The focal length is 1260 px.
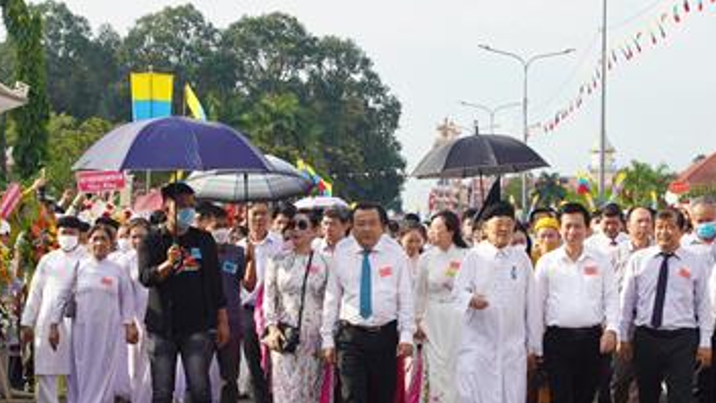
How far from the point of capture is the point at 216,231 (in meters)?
10.6

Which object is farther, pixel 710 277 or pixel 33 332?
pixel 33 332

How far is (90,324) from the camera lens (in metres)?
10.9

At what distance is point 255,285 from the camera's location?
437 inches

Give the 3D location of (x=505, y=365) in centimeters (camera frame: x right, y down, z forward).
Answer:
(104, 115, 876)

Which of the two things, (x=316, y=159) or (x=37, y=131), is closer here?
(x=37, y=131)

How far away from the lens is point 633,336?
8.94m

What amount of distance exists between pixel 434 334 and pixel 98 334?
9.66 ft

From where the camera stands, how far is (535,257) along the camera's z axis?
11.4 metres

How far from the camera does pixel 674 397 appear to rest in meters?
8.63

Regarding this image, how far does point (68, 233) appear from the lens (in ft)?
36.2

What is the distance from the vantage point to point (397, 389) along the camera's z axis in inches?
426

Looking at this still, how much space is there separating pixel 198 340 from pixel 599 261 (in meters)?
2.96

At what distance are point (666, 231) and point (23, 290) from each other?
8.17 metres

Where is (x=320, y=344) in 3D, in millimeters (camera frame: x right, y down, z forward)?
(-268, 1021, 8922)

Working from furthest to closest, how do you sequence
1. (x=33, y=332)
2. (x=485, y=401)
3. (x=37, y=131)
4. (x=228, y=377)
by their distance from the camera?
1. (x=37, y=131)
2. (x=33, y=332)
3. (x=228, y=377)
4. (x=485, y=401)

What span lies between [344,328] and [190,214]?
4.83ft

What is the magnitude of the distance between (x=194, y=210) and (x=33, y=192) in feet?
19.7

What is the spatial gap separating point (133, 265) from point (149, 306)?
185 centimetres

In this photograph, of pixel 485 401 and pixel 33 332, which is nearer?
pixel 485 401

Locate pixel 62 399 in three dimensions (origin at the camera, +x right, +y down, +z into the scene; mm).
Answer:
(-3231, 2166, 13718)

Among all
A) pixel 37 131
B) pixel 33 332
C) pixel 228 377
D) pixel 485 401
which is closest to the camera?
pixel 485 401

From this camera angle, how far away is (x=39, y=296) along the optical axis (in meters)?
11.0
